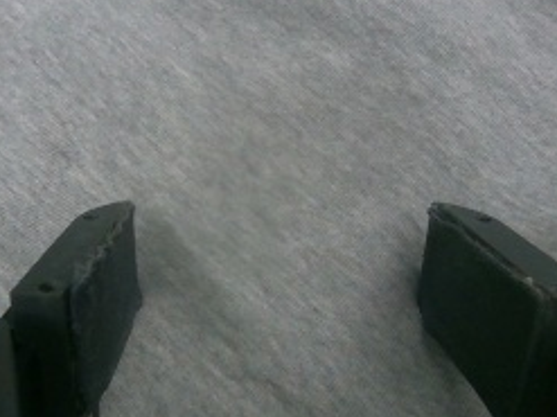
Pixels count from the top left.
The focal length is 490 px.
distance camera to the cloth near column 264, row 100	11.2 centimeters
true distance the spot at pixel column 449, row 235 to the cloth near column 264, row 100	5.1 centimeters
viewer distance to the spot at pixel column 43, row 289	6.3 centimeters
point-to-point distance the spot at pixel column 330, row 154–the spot at pixel column 260, row 129	1.6 centimeters
the spot at pixel column 328, row 217 camera distance	9.8 centimeters
